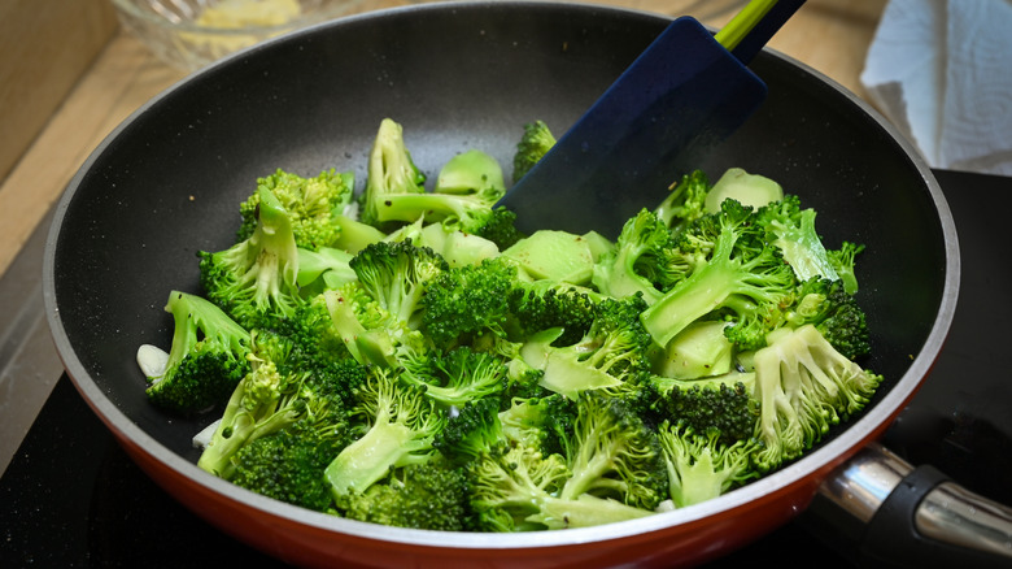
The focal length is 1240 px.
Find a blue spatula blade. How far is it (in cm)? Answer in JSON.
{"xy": [640, 134], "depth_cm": 37.7}
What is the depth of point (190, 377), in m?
0.336
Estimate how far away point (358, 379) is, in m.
0.333
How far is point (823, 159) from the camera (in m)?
0.394
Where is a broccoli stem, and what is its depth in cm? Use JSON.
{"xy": [583, 512], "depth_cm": 29.6}
